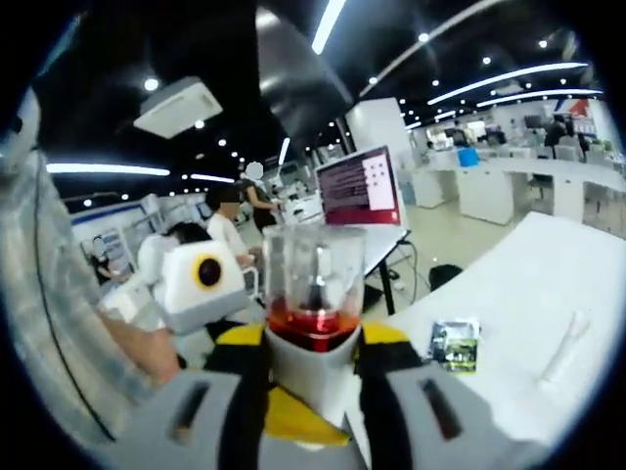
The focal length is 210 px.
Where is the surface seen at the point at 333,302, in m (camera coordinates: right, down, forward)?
(0.008, 0.027, 0.077)

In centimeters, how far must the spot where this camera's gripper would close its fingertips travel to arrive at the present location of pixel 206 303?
8.9

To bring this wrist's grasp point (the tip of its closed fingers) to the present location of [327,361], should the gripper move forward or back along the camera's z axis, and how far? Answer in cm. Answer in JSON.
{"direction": "back", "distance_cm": 4.9}

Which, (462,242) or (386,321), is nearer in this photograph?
(386,321)

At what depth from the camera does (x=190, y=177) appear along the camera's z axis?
4.671 metres

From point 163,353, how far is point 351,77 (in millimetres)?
4256

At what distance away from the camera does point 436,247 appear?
2.056 meters

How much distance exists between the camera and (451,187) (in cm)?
311.1

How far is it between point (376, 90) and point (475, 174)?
299.6cm

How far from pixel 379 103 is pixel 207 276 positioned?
16.770ft

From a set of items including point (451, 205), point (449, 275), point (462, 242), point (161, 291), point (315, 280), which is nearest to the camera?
point (315, 280)

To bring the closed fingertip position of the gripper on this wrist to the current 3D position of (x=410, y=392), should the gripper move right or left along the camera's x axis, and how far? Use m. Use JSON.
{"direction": "right", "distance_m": 0.021}

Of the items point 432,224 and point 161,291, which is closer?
point 161,291

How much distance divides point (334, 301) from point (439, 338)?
44.1cm

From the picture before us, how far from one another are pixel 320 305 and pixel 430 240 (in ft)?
8.676

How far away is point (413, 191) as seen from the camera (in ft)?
12.258

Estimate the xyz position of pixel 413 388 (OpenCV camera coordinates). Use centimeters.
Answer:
(3.4, 5.2, 4.8)

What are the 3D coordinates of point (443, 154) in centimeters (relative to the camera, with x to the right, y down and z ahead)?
(208.9, -127.4, 263.4)

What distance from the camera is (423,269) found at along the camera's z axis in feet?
5.907

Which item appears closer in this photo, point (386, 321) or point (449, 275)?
point (386, 321)

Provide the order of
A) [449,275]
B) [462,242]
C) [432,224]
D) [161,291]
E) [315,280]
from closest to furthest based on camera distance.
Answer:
1. [315,280]
2. [161,291]
3. [449,275]
4. [462,242]
5. [432,224]

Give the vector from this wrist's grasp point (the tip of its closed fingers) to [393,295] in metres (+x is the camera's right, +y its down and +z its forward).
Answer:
(0.686, 0.482, 1.506)

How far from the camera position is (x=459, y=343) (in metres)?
0.311

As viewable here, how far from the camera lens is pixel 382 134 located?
13.174ft

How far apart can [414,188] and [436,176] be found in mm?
552

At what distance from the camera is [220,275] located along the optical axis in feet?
0.470

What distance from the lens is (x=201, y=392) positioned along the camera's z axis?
0.043 metres
